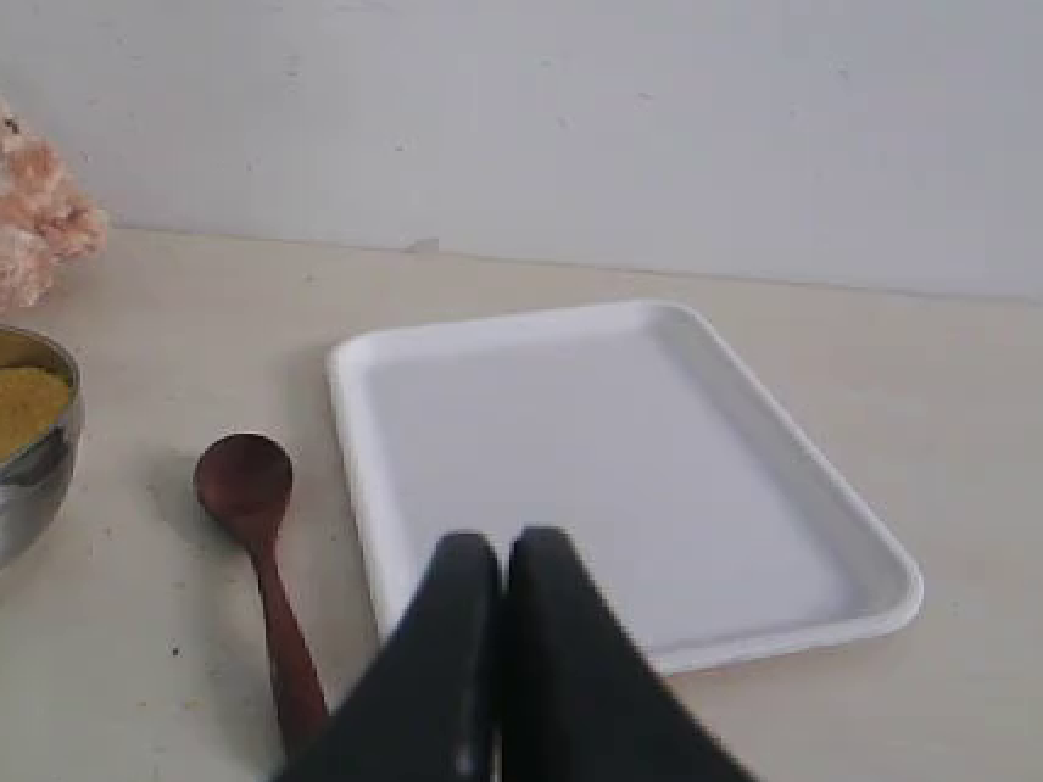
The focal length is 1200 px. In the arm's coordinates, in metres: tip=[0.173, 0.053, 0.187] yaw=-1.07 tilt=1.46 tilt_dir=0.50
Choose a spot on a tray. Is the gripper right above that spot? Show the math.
Tray: at (588, 471)
Going straight down, the gripper lands: below the picture
Gap right in the picture ≈ 0.032 m
Gap up in the picture ≈ 0.342 m
Picture right, in the arm's axes = (cos(yaw), sin(yaw)) = (cos(-1.07), sin(-1.07)) = (0.480, -0.877)
Picture up, in the arm's axes = (-sin(yaw), cos(yaw)) = (0.877, 0.480)
Move = gap right * picture right + gap up * picture up = 0.032 * (0.480, -0.877) + 0.342 * (0.877, 0.480) = (0.315, 0.136) m
New position = tip + move = (0.173, 0.053) + (0.315, 0.136) = (0.488, 0.189) m
Distance to move = sqrt(0.315^2 + 0.136^2) = 0.343 m
Lined up (within 0.02 m)? 0.343 >= 0.02, so no
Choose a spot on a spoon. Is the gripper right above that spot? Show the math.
Spoon: at (261, 563)
Going straight down, the gripper lands: below the picture
Gap right in the picture ≈ -0.097 m
Gap up in the picture ≈ 0.272 m
Picture right, in the arm's axes = (cos(yaw), sin(yaw)) = (cos(-1.07), sin(-1.07)) = (0.480, -0.877)
Picture up, in the arm's axes = (-sin(yaw), cos(yaw)) = (0.877, 0.480)
Move = gap right * picture right + gap up * picture up = -0.097 * (0.480, -0.877) + 0.272 * (0.877, 0.480) = (0.192, 0.216) m
New position = tip + move = (0.173, 0.053) + (0.192, 0.216) = (0.365, 0.269) m
Distance to move = sqrt(0.192^2 + 0.216^2) = 0.289 m
Lined up (within 0.02 m)? 0.289 >= 0.02, so no
